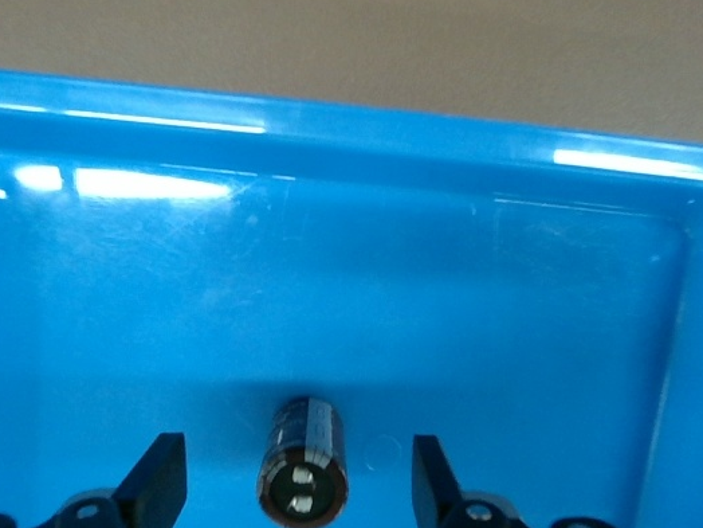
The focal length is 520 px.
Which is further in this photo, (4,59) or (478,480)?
(478,480)

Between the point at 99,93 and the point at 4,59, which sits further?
the point at 4,59

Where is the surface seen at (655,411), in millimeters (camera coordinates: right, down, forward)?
(130, 63, 224)

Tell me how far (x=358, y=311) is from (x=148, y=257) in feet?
0.285

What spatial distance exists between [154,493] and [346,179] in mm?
127

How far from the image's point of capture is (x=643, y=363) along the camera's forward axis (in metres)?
0.221

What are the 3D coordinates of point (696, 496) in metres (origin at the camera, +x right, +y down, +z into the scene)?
(0.137, 0.092, 0.208)

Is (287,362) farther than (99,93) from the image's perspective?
Yes

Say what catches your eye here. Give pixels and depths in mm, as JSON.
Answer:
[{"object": "capacitor", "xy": [301, 465], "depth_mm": 172}, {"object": "blue tray", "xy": [58, 301], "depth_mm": 203}]

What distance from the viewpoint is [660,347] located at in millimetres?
221

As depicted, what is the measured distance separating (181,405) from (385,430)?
0.283ft

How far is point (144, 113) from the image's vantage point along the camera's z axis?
0.552 ft

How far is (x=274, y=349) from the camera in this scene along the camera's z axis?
21.1 cm

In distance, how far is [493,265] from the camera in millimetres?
213

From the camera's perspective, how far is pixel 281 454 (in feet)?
0.564

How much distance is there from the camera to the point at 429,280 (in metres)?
0.212

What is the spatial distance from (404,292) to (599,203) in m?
0.083

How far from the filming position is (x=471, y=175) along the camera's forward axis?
0.622ft
